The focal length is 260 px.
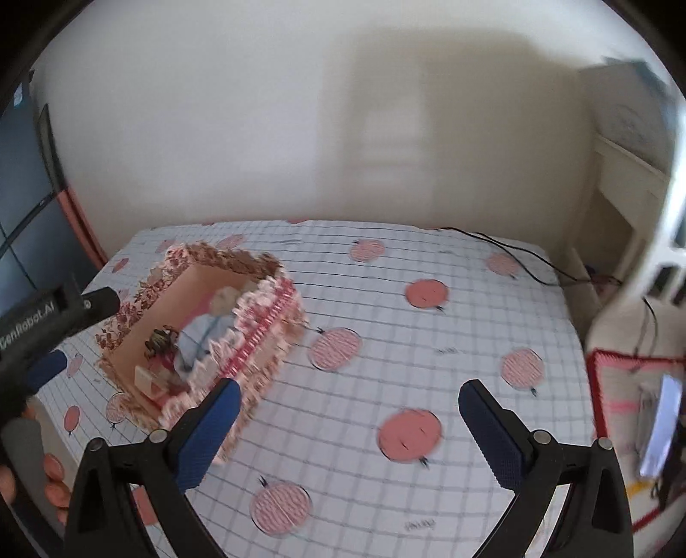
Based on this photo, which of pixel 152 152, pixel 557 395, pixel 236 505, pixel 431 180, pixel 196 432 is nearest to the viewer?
pixel 196 432

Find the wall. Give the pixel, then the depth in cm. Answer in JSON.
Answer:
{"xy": [343, 128], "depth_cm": 45.6}

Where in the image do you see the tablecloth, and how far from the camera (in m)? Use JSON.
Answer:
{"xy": [428, 343], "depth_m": 0.337}

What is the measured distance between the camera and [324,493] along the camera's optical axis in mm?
220

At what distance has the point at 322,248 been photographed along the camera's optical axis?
1.650ft

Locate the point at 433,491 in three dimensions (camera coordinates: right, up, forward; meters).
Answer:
(0.088, -0.196, 0.209)

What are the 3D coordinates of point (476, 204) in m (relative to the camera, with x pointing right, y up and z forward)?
(0.277, 0.207, 0.491)

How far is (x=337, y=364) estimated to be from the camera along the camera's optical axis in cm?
33.1

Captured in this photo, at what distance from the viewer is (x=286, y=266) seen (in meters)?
0.476

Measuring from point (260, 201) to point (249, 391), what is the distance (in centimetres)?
52.1

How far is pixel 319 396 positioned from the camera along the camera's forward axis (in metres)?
0.302

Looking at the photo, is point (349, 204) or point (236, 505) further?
point (349, 204)

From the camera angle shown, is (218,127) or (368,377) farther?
(218,127)

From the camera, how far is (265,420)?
283 millimetres

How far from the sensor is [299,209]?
0.618 m

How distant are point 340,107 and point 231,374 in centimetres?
50.6

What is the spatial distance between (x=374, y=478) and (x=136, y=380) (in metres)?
0.339

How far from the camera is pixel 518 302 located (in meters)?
0.366

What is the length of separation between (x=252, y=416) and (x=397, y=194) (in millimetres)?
499
